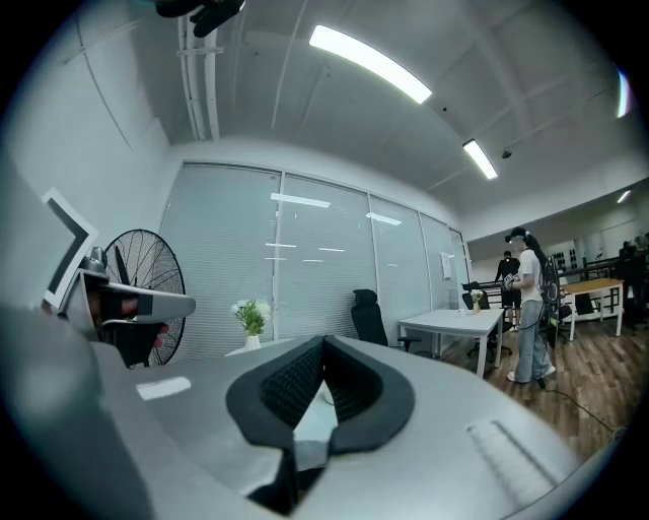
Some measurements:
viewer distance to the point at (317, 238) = 58.7 in.
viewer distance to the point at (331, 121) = 71.6 in.
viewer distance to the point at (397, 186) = 88.6 in.
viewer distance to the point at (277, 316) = 47.5 in.
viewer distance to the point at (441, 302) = 85.1 in.
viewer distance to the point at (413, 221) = 86.7 in.
